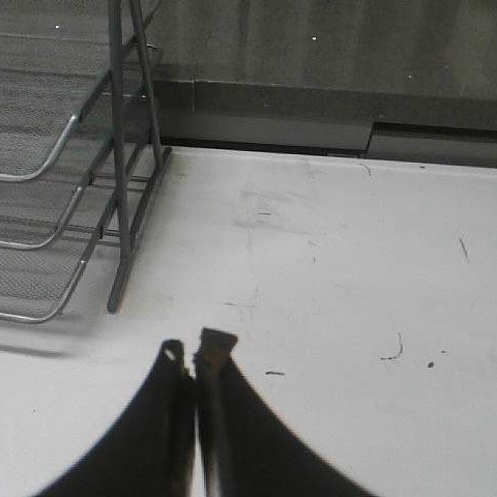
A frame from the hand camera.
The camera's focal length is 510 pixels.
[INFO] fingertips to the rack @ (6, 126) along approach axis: 0.316 m
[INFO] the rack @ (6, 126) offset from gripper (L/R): left by 0.148 m
